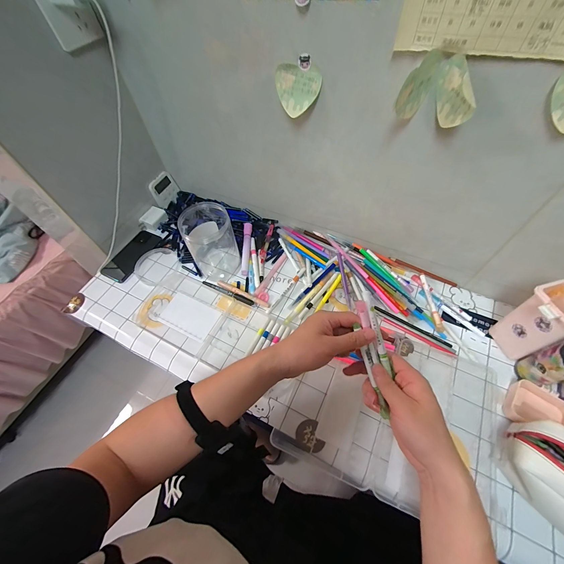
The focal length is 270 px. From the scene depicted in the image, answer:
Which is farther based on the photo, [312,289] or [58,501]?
[312,289]

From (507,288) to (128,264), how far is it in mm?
855

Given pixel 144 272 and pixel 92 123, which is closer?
pixel 144 272

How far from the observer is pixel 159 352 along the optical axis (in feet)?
1.760

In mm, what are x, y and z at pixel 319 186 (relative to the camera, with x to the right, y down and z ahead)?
(78, -202, 563)

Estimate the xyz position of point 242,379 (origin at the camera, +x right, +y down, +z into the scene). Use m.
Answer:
(-0.051, 0.127, 0.346)

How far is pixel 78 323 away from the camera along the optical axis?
1.121m

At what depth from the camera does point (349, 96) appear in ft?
1.274

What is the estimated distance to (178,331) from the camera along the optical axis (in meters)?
0.553

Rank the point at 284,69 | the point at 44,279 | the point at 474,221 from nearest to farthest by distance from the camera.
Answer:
the point at 284,69, the point at 474,221, the point at 44,279

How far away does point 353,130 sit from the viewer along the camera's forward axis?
0.424 m

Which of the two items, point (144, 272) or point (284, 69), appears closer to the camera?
point (284, 69)

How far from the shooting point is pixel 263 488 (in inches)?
19.94

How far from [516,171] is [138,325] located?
69.9 centimetres

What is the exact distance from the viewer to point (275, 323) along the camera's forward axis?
54.5 cm

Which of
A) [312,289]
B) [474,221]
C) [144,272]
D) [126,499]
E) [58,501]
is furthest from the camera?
[144,272]

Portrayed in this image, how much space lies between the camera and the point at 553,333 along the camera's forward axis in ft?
1.323

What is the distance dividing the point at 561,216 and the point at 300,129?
41.7 cm

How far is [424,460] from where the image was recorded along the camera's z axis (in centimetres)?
30.3

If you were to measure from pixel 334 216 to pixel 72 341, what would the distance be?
3.895ft

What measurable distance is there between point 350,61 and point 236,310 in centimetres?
45.5

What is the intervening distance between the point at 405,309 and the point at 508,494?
308mm

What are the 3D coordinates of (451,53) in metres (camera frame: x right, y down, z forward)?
(0.194, -0.261, 0.306)
